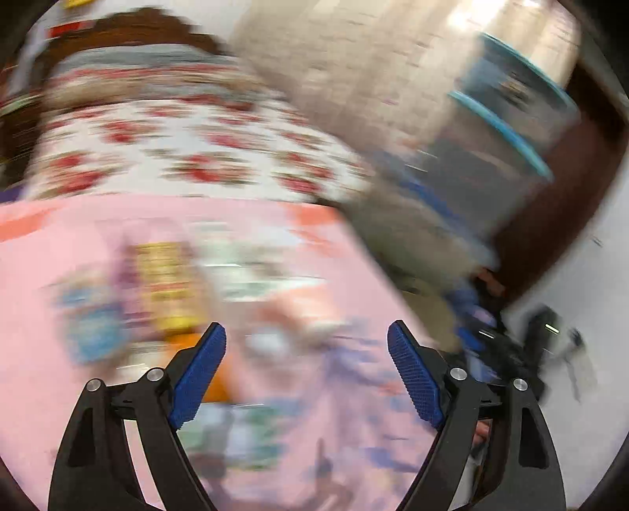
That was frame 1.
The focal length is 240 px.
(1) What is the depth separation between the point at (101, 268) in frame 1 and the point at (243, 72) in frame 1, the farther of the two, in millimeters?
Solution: approximately 992 millimetres
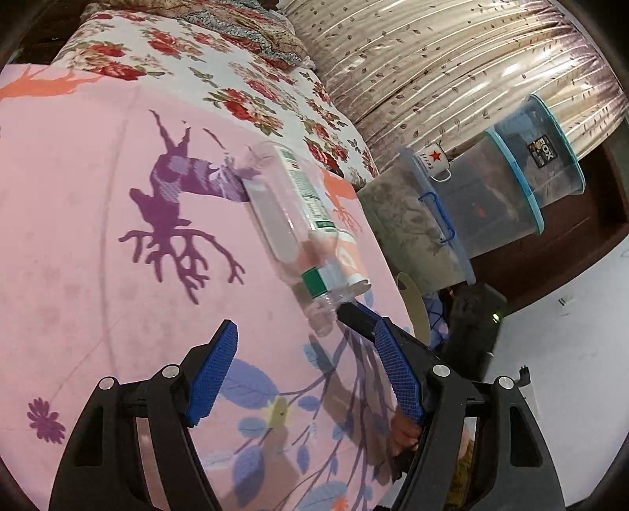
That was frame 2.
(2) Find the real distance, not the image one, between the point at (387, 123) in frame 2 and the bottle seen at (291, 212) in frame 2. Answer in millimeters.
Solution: approximately 1333 millimetres
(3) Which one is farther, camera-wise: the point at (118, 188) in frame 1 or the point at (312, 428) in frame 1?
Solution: the point at (118, 188) in frame 1
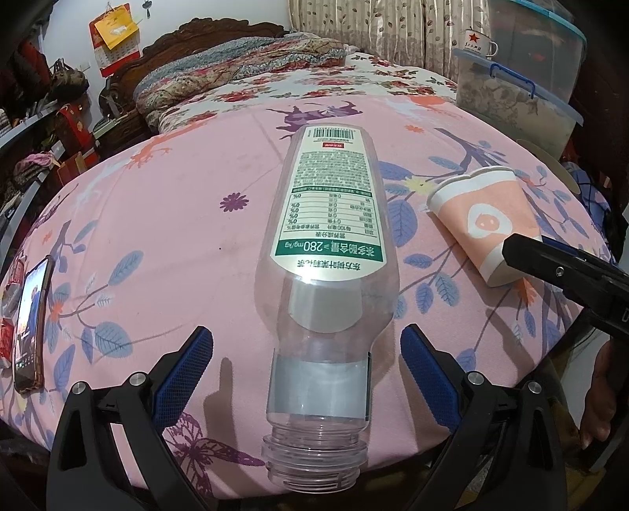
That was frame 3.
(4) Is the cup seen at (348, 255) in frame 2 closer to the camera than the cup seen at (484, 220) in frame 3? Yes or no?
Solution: no
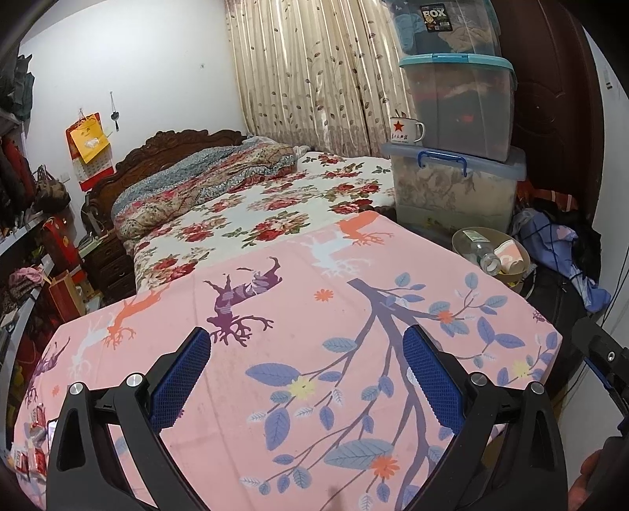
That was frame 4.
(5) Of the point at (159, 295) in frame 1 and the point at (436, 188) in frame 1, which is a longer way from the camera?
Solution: the point at (436, 188) in frame 1
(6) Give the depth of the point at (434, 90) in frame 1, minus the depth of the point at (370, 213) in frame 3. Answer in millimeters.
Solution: 773 millimetres
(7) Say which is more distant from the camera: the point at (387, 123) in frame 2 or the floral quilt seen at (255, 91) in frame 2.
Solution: the point at (387, 123) in frame 2
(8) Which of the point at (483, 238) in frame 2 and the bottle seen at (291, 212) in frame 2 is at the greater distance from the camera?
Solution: the point at (483, 238) in frame 2
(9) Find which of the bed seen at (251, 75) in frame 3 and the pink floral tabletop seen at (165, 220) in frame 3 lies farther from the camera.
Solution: the bed
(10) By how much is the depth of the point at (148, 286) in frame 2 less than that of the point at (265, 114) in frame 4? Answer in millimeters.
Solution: 1817 millimetres
